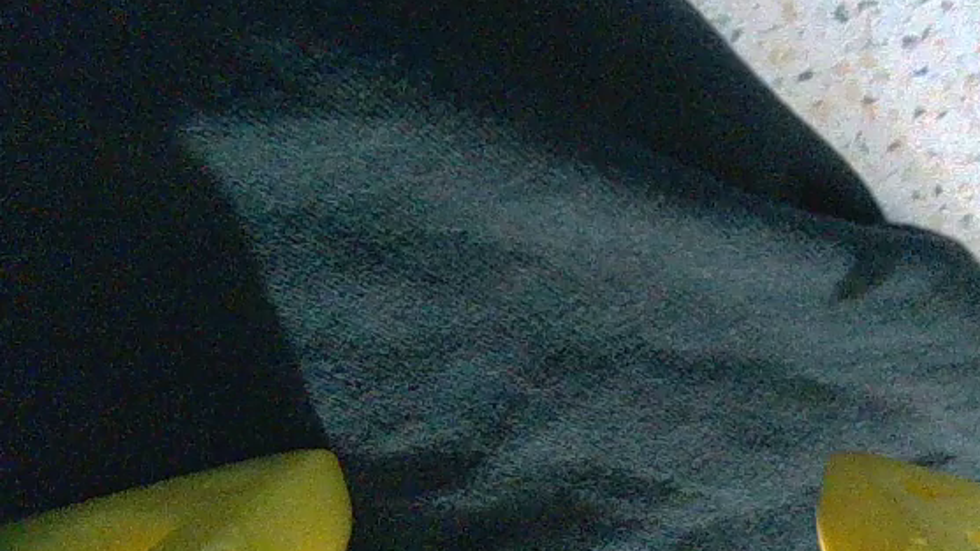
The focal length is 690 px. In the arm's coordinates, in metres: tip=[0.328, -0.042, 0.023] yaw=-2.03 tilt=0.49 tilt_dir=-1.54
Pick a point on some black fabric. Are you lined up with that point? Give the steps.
Black fabric: pixel (389, 175)
Where the gripper would land: (543, 450)
Gap right in the image ≈ -0.020 m
Gap up in the image ≈ 0.043 m
Image right, in the arm's axes = (cos(yaw), sin(yaw)) = (cos(-2.03), sin(-2.03)) = (-0.443, -0.896)
Image up, in the arm's axes = (-sin(yaw), cos(yaw)) = (0.896, -0.443)
Move = gap right × image right + gap up × image up = -0.020 × (-0.443, -0.896) + 0.043 × (0.896, -0.443) = (0.047, -0.001) m
Goal = tip + move = (0.328, -0.042) + (0.047, -0.001) = (0.375, -0.043) m
Distance to move = √(0.047² + (-0.001)²) = 0.047 m
Lined up (within 0.02 m)? 0.047 ≥ 0.02, so no
